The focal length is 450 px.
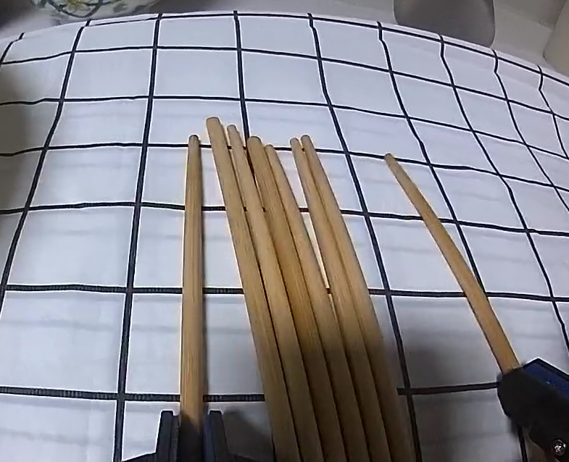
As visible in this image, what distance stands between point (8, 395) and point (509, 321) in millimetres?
191

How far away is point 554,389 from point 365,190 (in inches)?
4.51

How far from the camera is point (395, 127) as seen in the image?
23.6 cm

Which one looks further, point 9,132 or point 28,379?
point 9,132

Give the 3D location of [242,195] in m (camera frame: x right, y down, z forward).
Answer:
(-0.017, -0.015, 0.179)

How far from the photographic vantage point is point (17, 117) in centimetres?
19.3

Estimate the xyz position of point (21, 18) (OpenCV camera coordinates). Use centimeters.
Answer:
(-19.8, -18.6, 28.8)

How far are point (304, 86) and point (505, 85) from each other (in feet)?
0.531

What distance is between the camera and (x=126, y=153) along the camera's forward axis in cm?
18.7

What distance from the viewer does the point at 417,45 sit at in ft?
0.911

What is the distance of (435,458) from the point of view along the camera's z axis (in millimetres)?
126

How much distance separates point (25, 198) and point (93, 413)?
0.323 feet

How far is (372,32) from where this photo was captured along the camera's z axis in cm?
27.1

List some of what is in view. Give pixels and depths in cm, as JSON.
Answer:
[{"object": "single chopstick", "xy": [191, 279], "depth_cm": 15.0}, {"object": "checked cloth", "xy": [60, 234], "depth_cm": 15.3}]

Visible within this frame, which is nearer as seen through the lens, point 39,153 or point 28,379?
point 28,379

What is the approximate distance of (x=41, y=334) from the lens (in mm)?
126

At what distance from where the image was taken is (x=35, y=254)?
14.5cm

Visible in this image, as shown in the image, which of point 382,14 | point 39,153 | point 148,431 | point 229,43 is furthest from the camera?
point 382,14
